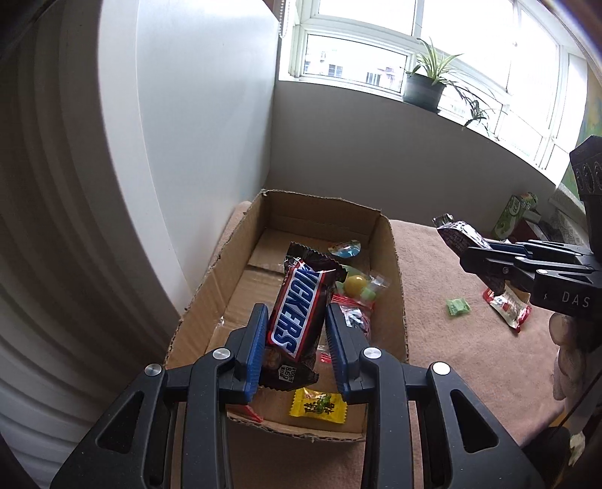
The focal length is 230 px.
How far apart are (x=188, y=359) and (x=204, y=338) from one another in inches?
1.19

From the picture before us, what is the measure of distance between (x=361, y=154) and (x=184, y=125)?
675mm

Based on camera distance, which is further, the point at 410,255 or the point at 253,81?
the point at 253,81

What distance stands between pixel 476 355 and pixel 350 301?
0.189 m

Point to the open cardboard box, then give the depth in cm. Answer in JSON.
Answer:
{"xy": [391, 271], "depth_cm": 22.8}

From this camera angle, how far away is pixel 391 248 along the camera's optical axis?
0.246 metres

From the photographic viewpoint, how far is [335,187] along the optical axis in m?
0.818

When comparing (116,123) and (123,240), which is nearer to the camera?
(116,123)

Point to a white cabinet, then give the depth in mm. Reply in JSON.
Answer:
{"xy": [188, 132], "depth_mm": 184}

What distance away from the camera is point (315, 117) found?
0.651m

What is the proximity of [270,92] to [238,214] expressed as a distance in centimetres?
41.7

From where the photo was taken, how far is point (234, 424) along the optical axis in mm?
151

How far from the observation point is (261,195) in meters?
0.294

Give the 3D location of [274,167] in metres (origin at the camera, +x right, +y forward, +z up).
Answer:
(-0.080, 0.780, 0.289)

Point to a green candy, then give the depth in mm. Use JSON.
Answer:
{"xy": [458, 306], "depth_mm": 257}

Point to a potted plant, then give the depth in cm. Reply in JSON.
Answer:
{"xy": [425, 85], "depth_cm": 52.9}

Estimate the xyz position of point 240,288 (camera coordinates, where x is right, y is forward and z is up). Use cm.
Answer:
(-6.4, 25.5, -4.4)

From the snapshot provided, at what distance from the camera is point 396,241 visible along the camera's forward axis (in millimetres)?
348

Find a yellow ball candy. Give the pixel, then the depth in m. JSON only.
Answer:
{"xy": [356, 285], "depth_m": 0.251}

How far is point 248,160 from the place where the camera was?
18.19 inches

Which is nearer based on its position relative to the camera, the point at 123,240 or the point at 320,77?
the point at 123,240

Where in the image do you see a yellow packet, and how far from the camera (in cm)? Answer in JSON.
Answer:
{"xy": [318, 406], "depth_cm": 15.7}

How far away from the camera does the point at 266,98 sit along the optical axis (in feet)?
1.690
